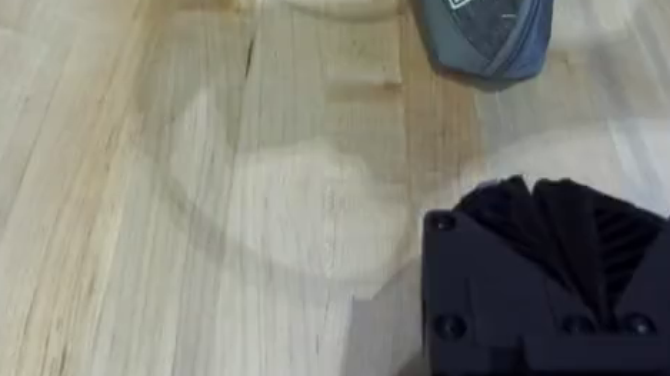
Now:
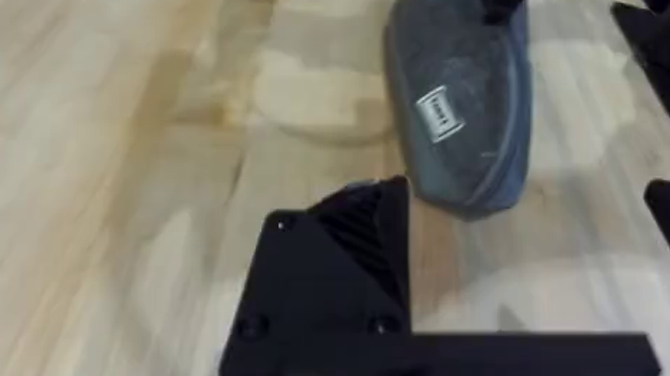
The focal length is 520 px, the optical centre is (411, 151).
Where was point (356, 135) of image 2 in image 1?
[368, 10]
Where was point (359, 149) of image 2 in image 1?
[373, 25]
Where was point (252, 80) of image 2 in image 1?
out of view
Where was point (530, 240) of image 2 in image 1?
[554, 108]
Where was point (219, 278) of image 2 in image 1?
[243, 150]
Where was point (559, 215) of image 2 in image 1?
[584, 82]
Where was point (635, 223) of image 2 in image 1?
[664, 87]
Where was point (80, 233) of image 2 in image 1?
[102, 119]
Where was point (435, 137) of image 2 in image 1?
[452, 4]
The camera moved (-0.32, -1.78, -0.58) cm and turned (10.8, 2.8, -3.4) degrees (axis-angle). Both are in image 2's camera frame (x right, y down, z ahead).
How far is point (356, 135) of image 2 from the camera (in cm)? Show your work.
Same point in image 1: (368, 10)
Lens distortion: small
Without the rotation = (368, 10) rotated by (-10.8, -2.8, 3.4) degrees = (349, 108)
Parallax in y = 108 − 135 = -27 px
Pixels from centre = 108 − 151 = -43 px
Depth = (focal length × move down − pixels from centre × move ahead) ÷ parallax = (520 × (-1.78) − (-43) × (-0.58)) ÷ (-27) = (-925.6 − 24.94) ÷ (-27) = -950.54 ÷ (-27) = 35.2 cm
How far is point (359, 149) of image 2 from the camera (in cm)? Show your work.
Same point in image 1: (373, 25)
Lens distortion: small
Without the rotation = (373, 25) rotated by (-10.8, -2.8, 3.4) degrees = (353, 122)
Parallax in y = 122 − 149 = -27 px
Pixels from centre = 122 − 151 = -29 px
Depth = (focal length × move down − pixels from centre × move ahead) ÷ parallax = (520 × (-1.78) − (-29) × (-0.58)) ÷ (-27) = (-925.6 − 16.82) ÷ (-27) = -942.42 ÷ (-27) = 34.9 cm
